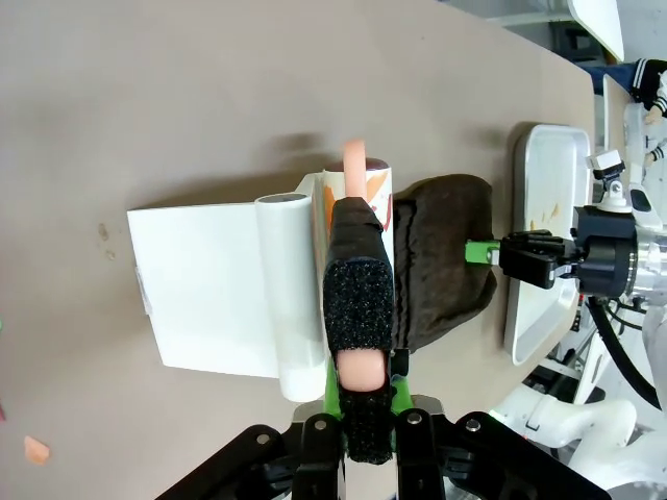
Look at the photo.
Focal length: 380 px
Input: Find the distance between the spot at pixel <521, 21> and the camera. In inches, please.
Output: It's about 36.0 in away.
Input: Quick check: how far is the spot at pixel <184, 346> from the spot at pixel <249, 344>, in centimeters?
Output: Just about 4.6 cm.
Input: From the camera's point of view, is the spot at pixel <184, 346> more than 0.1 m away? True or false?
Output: True
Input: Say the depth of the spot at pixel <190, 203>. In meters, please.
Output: Roughly 0.218 m.
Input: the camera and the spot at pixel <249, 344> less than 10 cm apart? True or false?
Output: False
